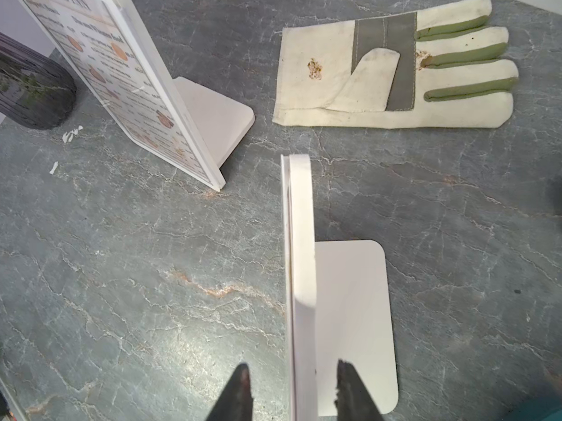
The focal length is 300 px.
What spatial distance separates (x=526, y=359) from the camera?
0.815ft

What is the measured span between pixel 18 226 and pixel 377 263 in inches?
20.07

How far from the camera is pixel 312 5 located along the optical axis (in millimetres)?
392

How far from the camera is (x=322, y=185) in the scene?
334 millimetres

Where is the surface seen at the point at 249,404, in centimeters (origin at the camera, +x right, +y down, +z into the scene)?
(-0.9, 5.4, 8.8)

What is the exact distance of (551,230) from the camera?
0.864 feet

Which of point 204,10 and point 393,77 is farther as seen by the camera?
point 204,10

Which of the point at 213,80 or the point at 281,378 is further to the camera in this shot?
the point at 213,80

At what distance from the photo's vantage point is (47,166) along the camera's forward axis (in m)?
0.465

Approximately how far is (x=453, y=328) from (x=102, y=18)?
1.186 feet

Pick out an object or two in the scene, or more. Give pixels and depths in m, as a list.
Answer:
- menu holder (301, 253): 0.115 m

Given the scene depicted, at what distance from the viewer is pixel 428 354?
0.270 meters

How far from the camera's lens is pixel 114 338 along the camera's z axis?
0.366 m

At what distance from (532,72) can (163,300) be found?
0.462 meters

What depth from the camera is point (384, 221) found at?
1.004ft

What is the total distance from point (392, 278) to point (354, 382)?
0.230 m

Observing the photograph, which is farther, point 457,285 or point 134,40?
point 457,285

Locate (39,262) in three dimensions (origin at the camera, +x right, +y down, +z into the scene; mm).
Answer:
(-334, 67, 427)
